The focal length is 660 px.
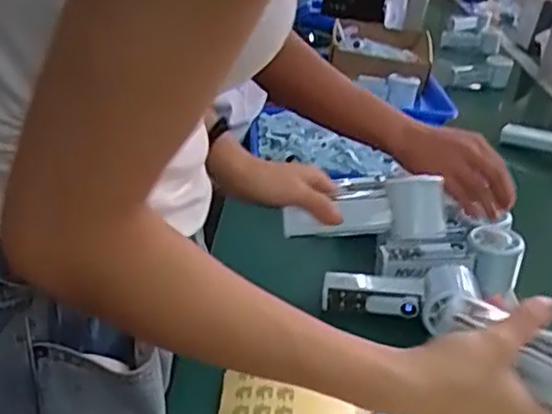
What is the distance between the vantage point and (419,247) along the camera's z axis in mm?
717

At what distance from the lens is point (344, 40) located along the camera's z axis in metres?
1.354

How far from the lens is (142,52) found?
29.0cm

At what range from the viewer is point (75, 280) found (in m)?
0.338

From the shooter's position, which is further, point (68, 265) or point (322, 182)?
point (322, 182)

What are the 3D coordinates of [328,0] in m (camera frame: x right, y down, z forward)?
(0.144, -0.572, 1.836)

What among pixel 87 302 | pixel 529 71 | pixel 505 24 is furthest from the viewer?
pixel 505 24

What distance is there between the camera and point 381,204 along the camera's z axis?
627 millimetres

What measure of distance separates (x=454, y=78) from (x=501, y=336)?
3.759 feet

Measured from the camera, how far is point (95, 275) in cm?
33.1

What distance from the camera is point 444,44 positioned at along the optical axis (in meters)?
1.753

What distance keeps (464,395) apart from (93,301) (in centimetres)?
20.4

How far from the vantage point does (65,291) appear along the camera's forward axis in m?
0.346

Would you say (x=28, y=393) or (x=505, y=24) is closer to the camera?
(x=28, y=393)

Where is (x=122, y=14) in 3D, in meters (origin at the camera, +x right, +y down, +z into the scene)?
(-0.065, -0.081, 0.280)

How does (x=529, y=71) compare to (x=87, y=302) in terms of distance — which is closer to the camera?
(x=87, y=302)

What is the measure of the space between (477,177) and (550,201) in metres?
0.511

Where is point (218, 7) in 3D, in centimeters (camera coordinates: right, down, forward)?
(-2.4, -8.2, 27.4)

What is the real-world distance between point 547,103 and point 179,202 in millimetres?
1234

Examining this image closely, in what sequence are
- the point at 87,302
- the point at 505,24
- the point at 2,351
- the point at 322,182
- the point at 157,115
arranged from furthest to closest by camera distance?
the point at 505,24
the point at 322,182
the point at 2,351
the point at 87,302
the point at 157,115

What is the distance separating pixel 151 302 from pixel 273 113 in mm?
738

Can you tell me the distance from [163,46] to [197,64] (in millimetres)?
17

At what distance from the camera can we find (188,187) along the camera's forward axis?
46.6cm
